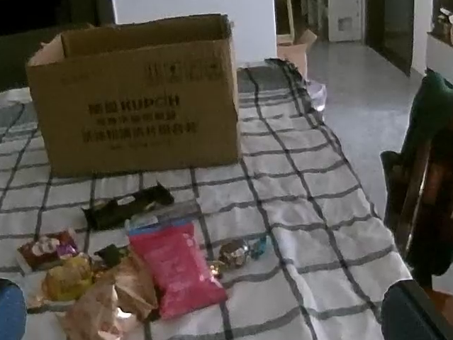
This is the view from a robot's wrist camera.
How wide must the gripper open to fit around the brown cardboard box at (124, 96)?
23 cm.
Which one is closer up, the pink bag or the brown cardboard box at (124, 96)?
The pink bag.
